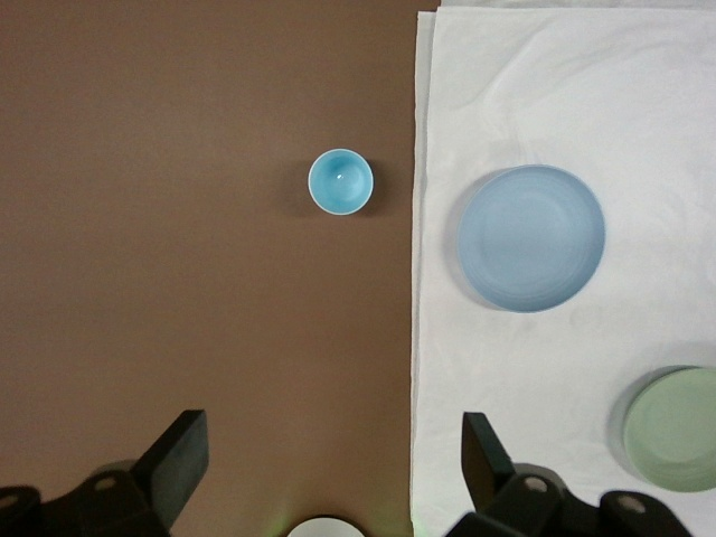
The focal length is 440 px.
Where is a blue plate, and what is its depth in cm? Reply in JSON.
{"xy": [530, 234], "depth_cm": 59.0}
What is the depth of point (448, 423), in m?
0.65
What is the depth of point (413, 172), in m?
0.58
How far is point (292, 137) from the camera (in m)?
0.58
